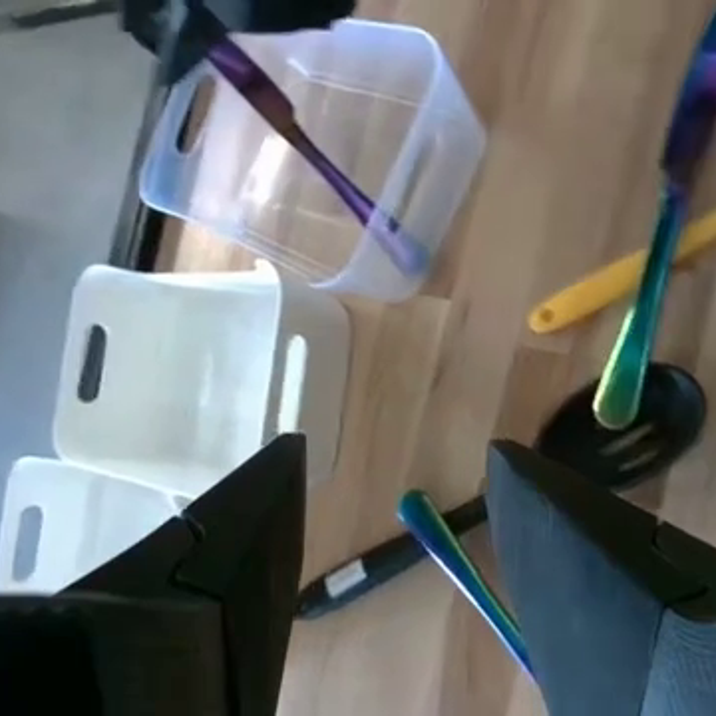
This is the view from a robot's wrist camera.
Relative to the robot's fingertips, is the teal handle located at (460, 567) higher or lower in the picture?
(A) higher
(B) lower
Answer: B
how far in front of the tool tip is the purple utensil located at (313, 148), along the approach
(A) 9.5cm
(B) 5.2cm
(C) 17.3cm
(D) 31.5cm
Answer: D
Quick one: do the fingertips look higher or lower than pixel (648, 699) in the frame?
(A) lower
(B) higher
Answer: B
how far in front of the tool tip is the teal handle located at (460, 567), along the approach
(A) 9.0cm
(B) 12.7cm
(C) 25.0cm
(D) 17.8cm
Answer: D
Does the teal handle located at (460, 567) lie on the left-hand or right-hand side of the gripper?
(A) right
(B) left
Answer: A
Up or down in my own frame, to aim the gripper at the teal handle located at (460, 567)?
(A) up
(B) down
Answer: B
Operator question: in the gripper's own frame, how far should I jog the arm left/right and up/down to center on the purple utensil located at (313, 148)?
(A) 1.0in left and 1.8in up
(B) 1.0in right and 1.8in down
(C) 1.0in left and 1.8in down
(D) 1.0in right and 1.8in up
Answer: A
